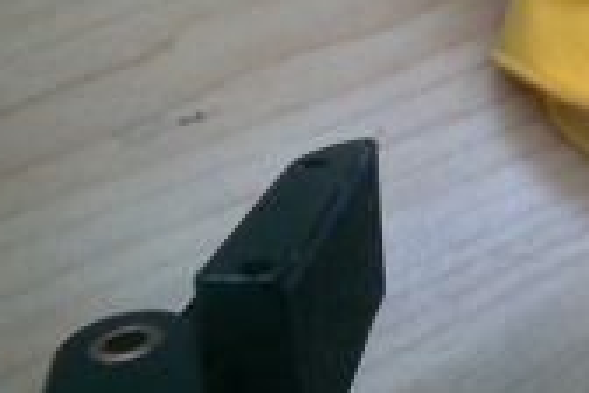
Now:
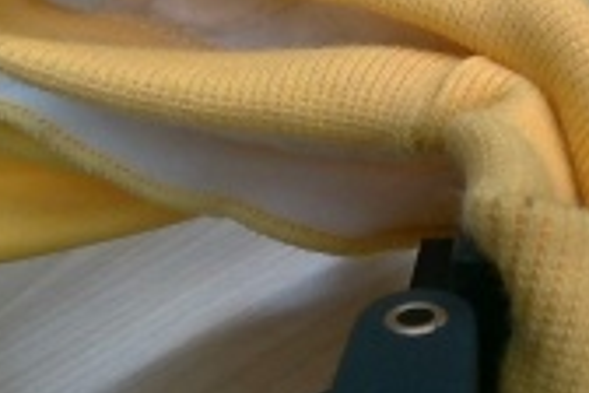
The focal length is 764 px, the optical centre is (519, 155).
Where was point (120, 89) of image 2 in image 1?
moved
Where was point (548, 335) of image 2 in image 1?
moved
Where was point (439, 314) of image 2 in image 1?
on the gripper
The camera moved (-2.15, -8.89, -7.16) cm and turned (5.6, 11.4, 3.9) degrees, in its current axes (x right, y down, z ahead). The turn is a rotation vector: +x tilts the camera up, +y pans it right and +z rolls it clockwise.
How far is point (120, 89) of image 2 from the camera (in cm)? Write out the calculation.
Match in image 1: it moved, so can't triangulate
Depth ≈ 9.1 cm
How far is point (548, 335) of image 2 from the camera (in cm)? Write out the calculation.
Match in image 1: it moved, so can't triangulate
Depth ≈ 7.3 cm
